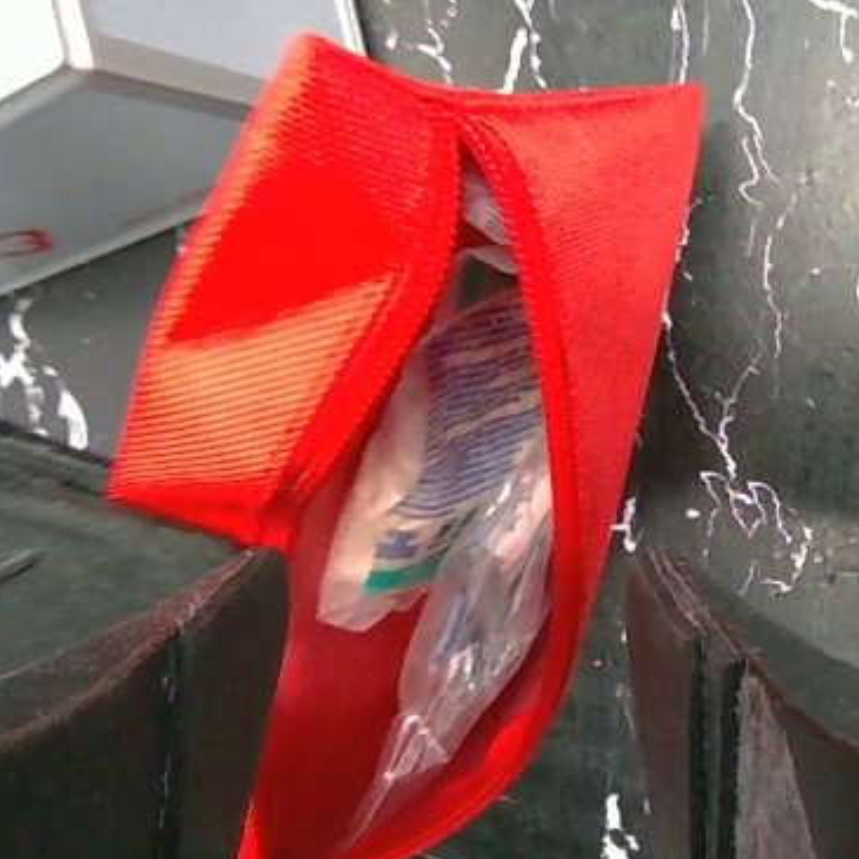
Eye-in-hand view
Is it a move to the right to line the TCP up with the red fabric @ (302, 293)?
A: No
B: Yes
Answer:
A: No
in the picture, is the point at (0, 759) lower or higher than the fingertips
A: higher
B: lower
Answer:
B: lower
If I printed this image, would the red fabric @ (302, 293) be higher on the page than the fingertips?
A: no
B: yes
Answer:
B: yes
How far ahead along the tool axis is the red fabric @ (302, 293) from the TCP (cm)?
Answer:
1.4 centimetres
